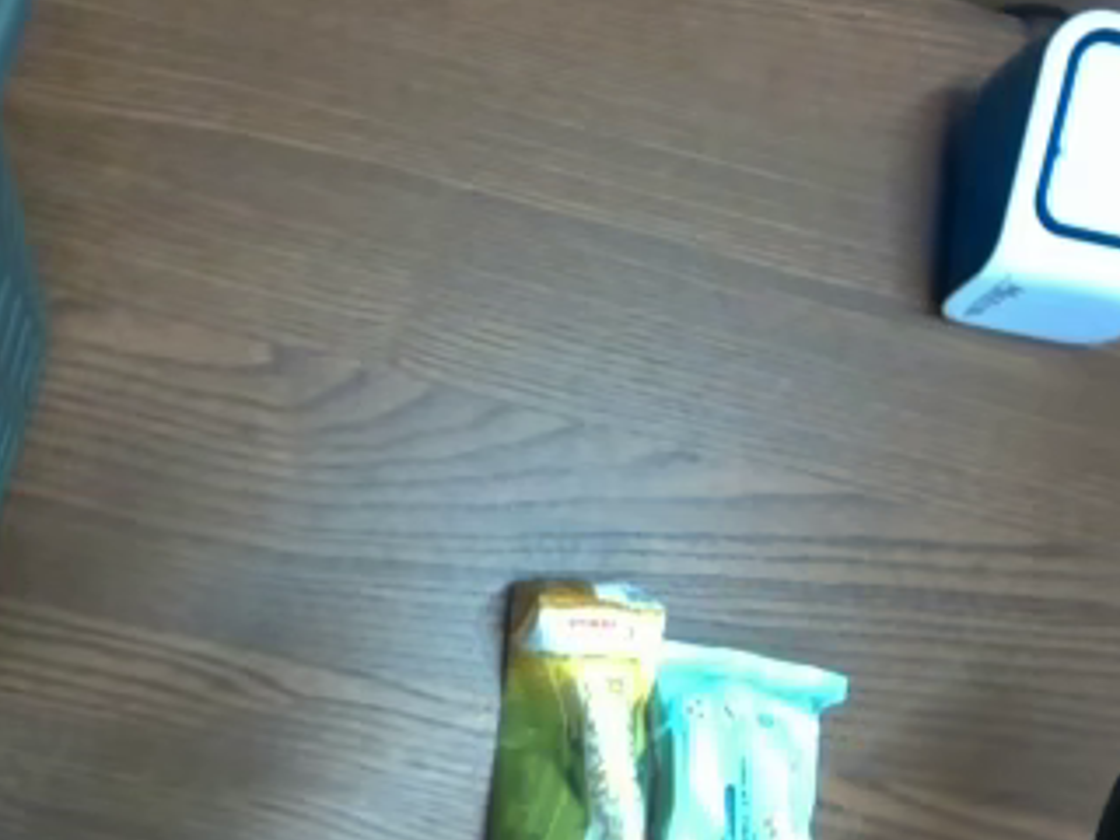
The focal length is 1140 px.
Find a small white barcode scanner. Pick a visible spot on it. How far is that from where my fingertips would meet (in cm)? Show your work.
Where the fingertips would meet: at (464, 832), depth ≈ 9.5 cm
Small white barcode scanner: at (1090, 134), depth ≈ 46.5 cm
Ahead = object depth - fingertip depth = 46.5 - 9.5 = 37.0 cm
Right of the fingertips ≈ 25.4 cm
Down from the fingertips ≈ -15.5 cm
Straight-line distance = sqrt(ahead^2 + right^2 + down^2) = sqrt(37.0^2 + 25.4^2 + (-15.5)^2) = 47.5 cm
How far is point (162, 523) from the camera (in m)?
0.453
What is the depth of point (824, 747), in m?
0.480
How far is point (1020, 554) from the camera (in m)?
0.510
